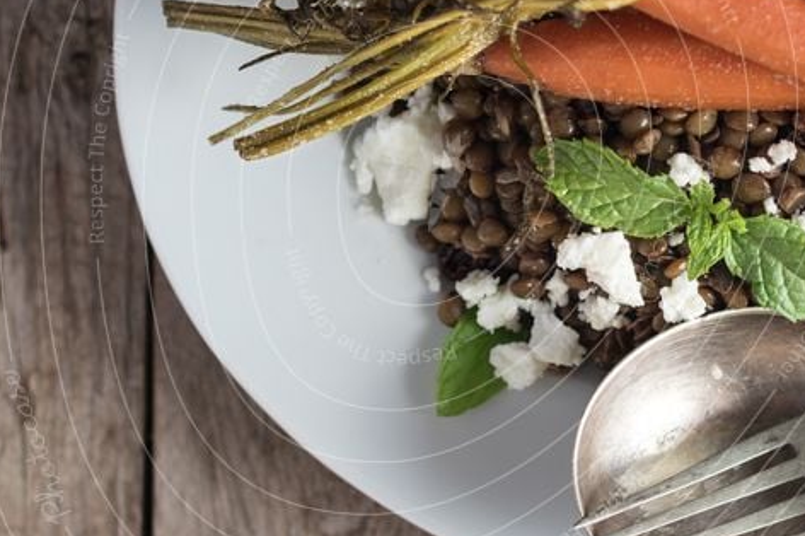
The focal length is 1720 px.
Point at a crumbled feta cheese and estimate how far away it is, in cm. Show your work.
Position in the image: (401, 161)
Edges: (389, 222), (423, 91)
Apparent size = √((423 - 389)² + (222 - 91)²) = 135 px
Physical size ≈ 3.1 cm
Depth = focal length × physical size / apparent size = 1720 × 3.1 / 135 = 39.5 cm
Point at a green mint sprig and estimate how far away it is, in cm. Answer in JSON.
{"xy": [706, 229], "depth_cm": 37.0}
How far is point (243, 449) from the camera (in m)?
0.431
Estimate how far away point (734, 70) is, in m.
0.365
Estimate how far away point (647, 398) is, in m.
0.386
